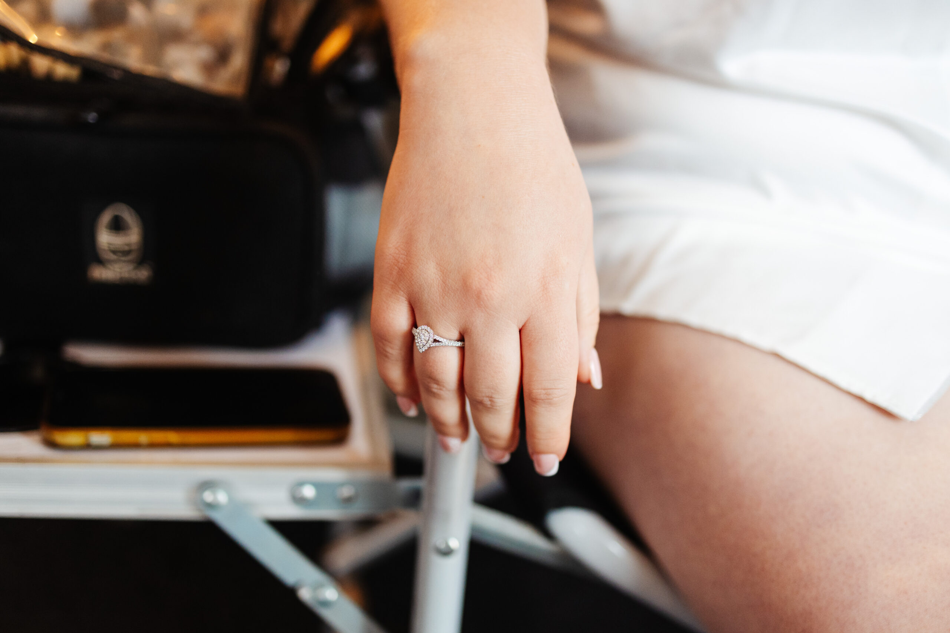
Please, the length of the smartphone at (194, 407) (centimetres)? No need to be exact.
My estimate is 14 centimetres.
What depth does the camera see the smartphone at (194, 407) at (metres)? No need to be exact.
Close to 0.40 metres.
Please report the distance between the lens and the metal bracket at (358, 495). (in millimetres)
379 millimetres from the camera.
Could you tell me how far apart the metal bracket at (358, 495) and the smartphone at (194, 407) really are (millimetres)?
Just about 91 millimetres.
